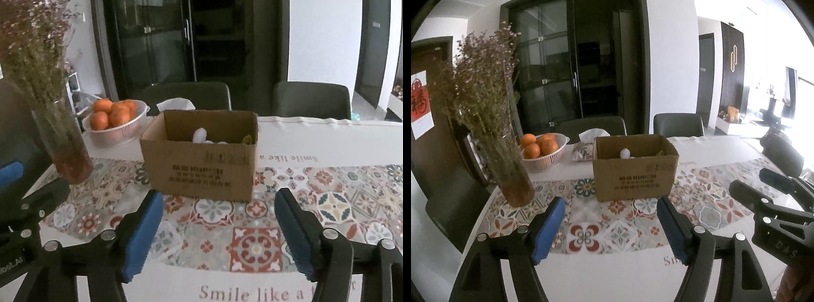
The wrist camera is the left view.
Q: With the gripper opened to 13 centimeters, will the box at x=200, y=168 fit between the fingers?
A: no
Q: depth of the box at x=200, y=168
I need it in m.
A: 0.411 meters
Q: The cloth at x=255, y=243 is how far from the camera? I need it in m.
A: 0.358 meters
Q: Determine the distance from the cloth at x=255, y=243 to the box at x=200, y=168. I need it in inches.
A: 7.2 inches
